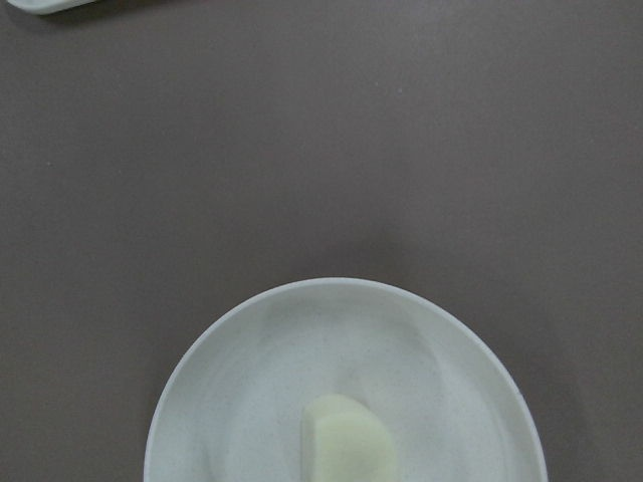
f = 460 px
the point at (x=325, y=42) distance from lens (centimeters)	28.6
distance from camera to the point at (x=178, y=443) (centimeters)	24.5
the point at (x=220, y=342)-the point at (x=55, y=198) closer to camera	point at (x=220, y=342)
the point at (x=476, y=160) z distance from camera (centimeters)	26.6
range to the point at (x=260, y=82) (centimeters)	28.8
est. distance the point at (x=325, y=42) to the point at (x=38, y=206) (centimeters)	20.9
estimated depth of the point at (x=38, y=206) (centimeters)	29.7
